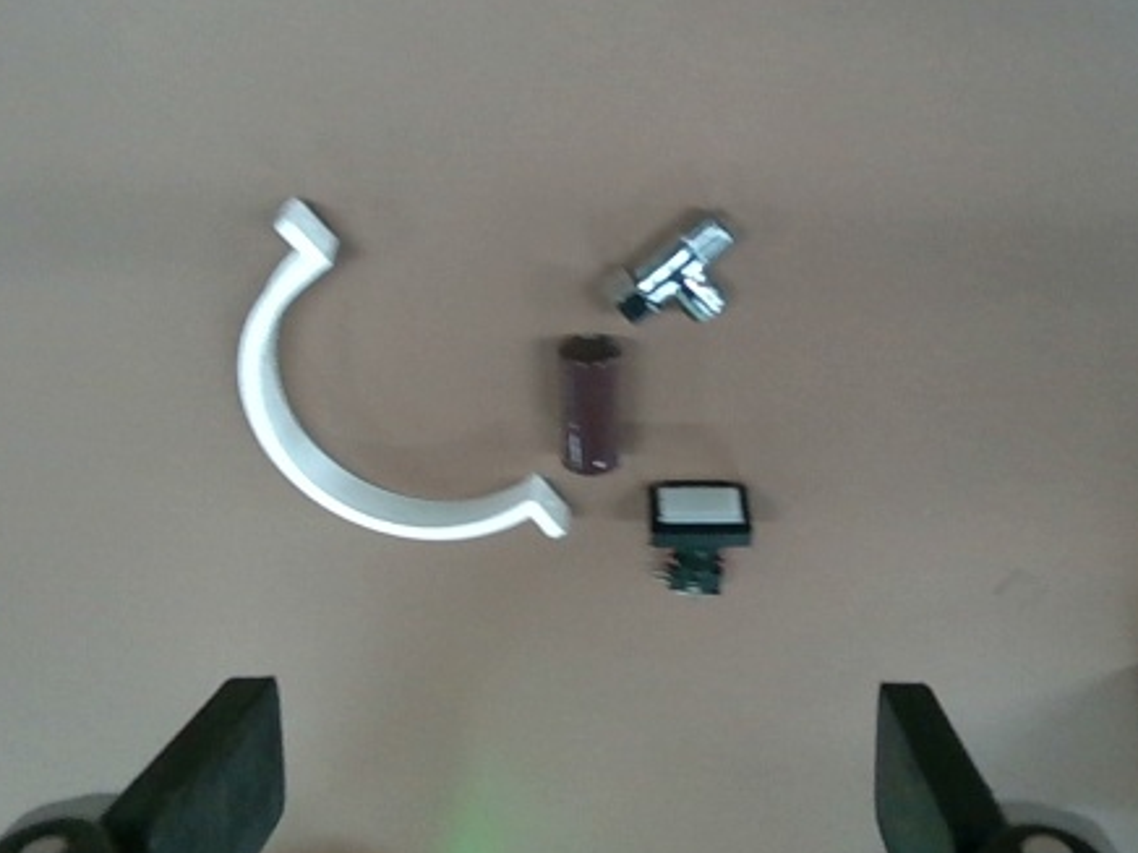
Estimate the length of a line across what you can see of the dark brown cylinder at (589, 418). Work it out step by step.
True size ≈ 6.5 cm
Edge pixels: (589, 335), (589, 473)
Size in the image = 473 − 335 = 138 px
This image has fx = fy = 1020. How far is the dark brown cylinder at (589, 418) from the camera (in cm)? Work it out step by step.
Distance = focal length × true size ÷ size in the image = 1020 × 6.5 ÷ 138 = 48.0 cm
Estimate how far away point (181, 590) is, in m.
0.54
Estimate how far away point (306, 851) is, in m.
0.63
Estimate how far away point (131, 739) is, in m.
0.58
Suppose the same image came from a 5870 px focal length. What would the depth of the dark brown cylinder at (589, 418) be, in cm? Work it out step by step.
Distance = focal length × true size ÷ size in the image = 5870 × 6.5 ÷ 138 = 276.5 cm
